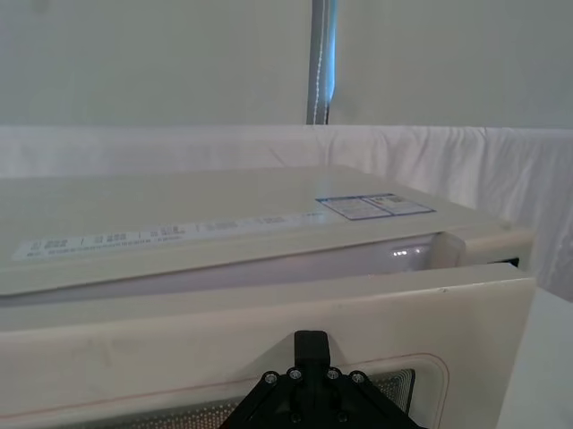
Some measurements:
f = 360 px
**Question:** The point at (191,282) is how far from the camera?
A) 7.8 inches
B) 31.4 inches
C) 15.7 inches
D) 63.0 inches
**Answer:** A

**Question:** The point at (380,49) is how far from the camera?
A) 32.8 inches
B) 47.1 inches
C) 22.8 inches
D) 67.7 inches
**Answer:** A

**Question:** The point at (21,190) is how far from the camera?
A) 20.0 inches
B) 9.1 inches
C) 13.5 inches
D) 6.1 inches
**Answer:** C

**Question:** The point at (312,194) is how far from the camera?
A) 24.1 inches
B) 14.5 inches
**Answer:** B

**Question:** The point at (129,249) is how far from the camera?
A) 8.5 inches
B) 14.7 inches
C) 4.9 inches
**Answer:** A

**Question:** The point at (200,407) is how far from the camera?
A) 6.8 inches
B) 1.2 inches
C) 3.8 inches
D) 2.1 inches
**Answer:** A

